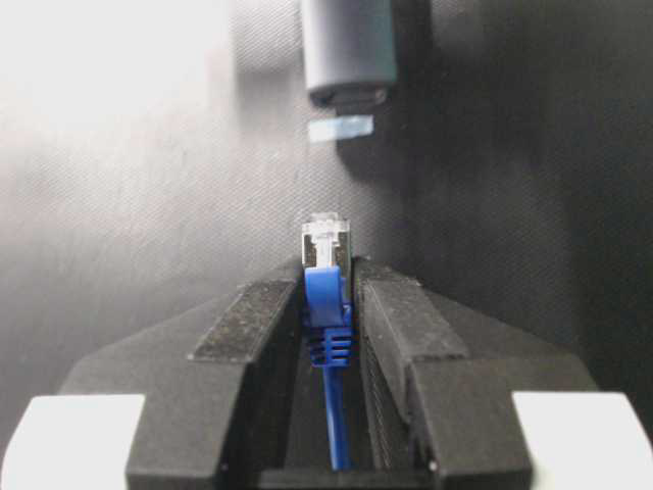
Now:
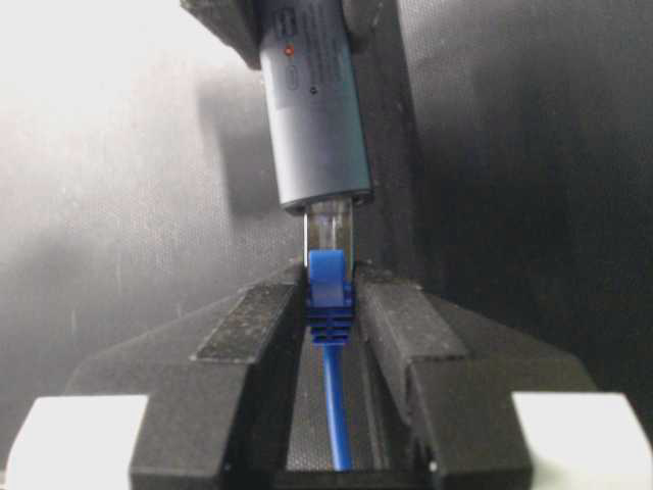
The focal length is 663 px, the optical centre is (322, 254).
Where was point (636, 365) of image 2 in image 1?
out of view
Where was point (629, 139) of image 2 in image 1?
out of view
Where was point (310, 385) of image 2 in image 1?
hidden
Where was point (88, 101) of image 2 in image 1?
out of view
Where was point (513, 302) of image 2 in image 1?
[560, 210]
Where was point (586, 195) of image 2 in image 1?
out of view
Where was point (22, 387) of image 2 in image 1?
out of view
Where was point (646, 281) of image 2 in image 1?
out of view
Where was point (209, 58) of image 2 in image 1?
out of view
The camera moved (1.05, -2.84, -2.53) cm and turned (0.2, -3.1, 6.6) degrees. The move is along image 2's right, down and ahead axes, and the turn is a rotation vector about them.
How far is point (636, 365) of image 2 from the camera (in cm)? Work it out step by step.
In image 1: out of view, so can't triangulate
Depth by eye ~ 16.5 cm
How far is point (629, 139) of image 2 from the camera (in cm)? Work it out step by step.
In image 1: out of view, so can't triangulate
Depth by eye ~ 17.2 cm
